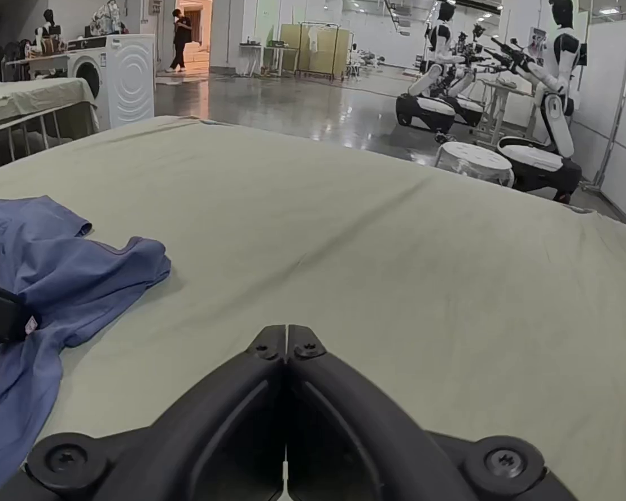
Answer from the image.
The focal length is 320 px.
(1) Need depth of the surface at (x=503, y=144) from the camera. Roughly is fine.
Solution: The depth is 221 cm.
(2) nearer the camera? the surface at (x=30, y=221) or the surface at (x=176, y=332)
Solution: Looks like the surface at (x=176, y=332).
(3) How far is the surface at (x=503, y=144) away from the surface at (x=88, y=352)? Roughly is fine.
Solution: 279 cm
